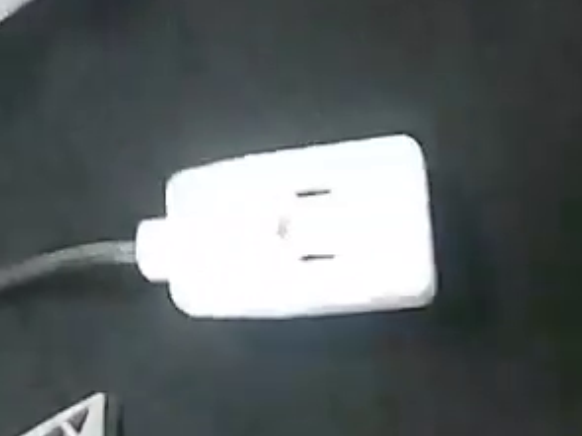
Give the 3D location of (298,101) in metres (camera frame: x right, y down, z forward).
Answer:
(0.001, -0.022, 0.171)

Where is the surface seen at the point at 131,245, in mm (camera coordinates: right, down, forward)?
(-31, 5, 170)

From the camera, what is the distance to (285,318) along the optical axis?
0.16 metres

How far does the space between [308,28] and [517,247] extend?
5.7cm

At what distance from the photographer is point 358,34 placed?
0.17 metres

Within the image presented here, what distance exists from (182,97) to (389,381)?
2.69 inches

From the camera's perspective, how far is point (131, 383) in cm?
16.9

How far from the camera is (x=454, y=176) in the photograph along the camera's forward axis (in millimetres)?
161

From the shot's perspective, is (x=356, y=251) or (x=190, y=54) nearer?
(x=356, y=251)

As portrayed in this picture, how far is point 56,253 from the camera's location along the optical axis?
0.580ft

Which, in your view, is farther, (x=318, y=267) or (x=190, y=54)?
(x=190, y=54)

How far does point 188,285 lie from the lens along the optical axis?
15.1cm

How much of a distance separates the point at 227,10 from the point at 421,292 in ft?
0.24

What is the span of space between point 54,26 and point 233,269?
7.5 centimetres

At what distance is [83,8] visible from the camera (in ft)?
0.62

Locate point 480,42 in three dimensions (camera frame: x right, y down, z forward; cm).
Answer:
(3.3, -3.0, 16.6)

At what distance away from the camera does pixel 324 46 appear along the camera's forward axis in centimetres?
17.3

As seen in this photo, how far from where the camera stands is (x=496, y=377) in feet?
0.50

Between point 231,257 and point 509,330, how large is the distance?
4.8 centimetres
